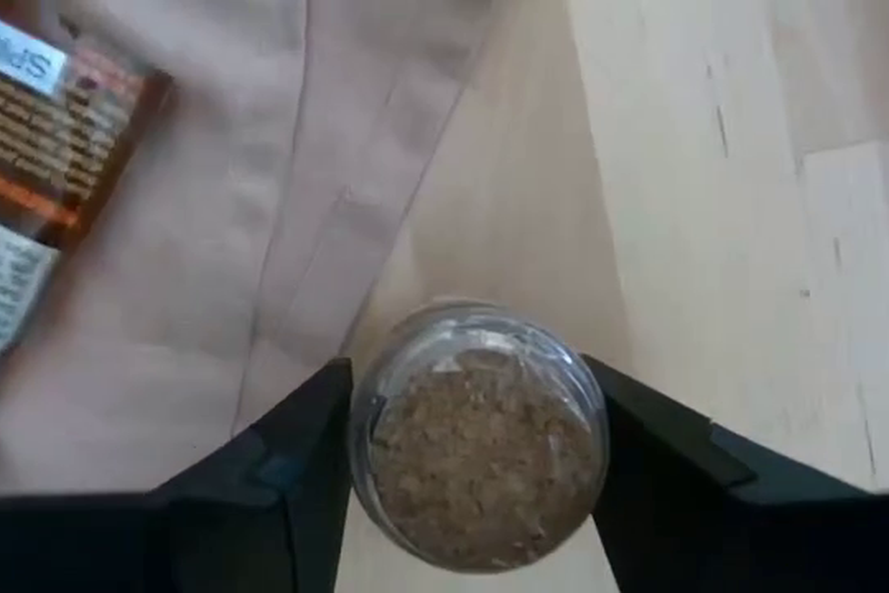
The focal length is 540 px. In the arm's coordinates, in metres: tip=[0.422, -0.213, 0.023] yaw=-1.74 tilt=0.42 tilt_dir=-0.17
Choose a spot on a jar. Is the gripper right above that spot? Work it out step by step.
Jar: pixel (476, 432)
Spot straight below the gripper: (458, 386)
Offset right in the picture ≈ -0.001 m
Offset up in the picture ≈ -0.002 m
Picture right, in the arm's axes = (cos(yaw), sin(yaw)) = (cos(-1.74), sin(-1.74)) = (-0.168, -0.986)
Picture up, in the arm's axes = (-sin(yaw), cos(yaw)) = (0.986, -0.168)
Move = offset right * picture right + offset up * picture up = -0.001 * (-0.168, -0.986) + (-0.002) * (0.986, -0.168) = (-0.002, 0.001) m
Goal = tip + move = (0.422, -0.213) + (-0.002, 0.001) = (0.420, -0.212) m
Distance to move = sqrt((-0.002)^2 + 0.001^2) = 0.002 m
Lined up (within 0.02 m)? 0.002 < 0.02, so yes
